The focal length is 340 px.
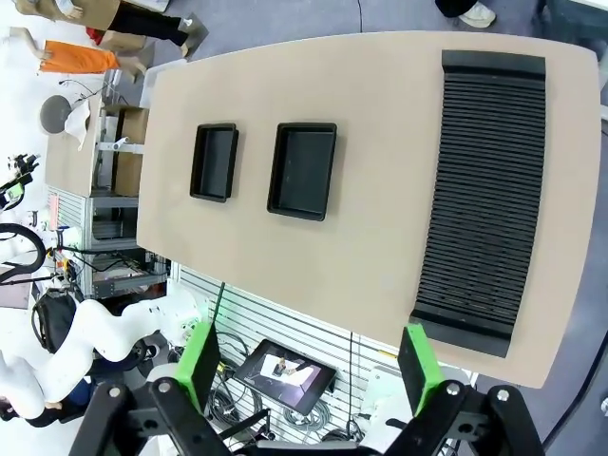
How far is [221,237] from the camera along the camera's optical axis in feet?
2.747

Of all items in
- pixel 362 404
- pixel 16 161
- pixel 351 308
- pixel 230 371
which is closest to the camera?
pixel 351 308

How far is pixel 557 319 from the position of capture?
438 millimetres

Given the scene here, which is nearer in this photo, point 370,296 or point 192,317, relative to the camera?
point 370,296

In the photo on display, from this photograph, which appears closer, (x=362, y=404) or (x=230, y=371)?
(x=362, y=404)

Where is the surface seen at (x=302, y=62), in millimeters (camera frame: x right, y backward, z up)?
(-4, -678, 382)

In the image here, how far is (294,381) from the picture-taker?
823 millimetres

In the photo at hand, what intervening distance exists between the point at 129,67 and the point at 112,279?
6.271 feet

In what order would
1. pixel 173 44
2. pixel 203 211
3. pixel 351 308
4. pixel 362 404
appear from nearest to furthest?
1. pixel 351 308
2. pixel 362 404
3. pixel 203 211
4. pixel 173 44

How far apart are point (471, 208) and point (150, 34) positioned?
93.81 inches

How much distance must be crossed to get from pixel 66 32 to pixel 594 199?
396.7 centimetres

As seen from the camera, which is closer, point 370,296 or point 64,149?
point 370,296

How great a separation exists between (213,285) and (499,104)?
36.77 inches

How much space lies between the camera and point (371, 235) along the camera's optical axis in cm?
62.1

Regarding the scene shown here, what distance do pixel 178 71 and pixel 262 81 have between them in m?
0.374

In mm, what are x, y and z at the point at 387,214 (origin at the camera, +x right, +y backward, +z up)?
(150, -602, 41)

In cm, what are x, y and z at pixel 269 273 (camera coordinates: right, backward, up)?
(-7.9, -76.0, -8.2)

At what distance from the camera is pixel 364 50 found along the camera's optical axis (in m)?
0.599

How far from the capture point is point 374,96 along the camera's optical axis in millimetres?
597

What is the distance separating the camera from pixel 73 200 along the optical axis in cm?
178.2

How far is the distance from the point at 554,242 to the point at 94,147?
198.8 cm

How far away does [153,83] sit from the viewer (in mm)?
2376

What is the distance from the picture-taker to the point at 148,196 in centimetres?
101.8
